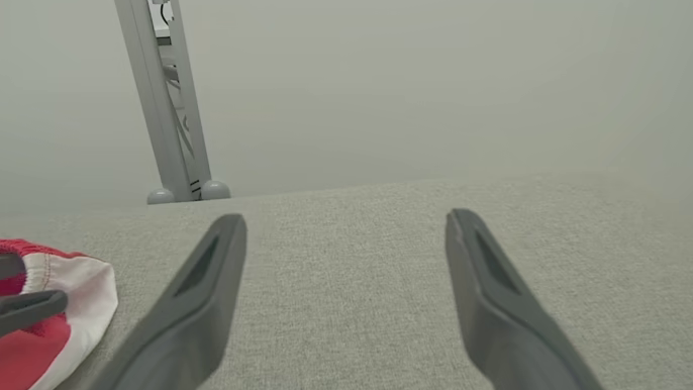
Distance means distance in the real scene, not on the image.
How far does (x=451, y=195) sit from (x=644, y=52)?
462 millimetres

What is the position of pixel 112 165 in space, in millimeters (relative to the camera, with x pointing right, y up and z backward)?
(-313, 40, -656)

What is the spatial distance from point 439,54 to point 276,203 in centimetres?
35.7

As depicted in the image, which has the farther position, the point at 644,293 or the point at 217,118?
the point at 217,118

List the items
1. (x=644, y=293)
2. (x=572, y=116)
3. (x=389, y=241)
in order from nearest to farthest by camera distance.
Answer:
(x=644, y=293), (x=389, y=241), (x=572, y=116)

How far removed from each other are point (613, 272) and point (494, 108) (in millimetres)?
430

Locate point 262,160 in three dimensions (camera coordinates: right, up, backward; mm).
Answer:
(-117, 49, -684)

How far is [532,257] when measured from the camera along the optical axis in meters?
0.300

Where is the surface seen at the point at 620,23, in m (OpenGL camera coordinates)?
(0.358, 0.223, -0.628)

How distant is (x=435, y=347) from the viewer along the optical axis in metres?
0.242

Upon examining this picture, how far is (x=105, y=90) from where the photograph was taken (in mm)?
609

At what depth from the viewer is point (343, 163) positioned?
0.697 meters

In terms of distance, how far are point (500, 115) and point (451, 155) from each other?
87 millimetres

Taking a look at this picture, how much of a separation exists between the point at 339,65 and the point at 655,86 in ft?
1.431

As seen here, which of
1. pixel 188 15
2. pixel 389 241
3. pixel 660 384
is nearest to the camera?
pixel 660 384

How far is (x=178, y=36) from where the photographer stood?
1.957 ft

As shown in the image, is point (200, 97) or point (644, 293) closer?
point (644, 293)

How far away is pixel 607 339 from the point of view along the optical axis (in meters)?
0.238

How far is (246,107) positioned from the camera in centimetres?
64.7

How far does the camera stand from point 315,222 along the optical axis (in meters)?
0.356

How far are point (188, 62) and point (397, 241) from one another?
42.0 cm

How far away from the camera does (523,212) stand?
0.346m
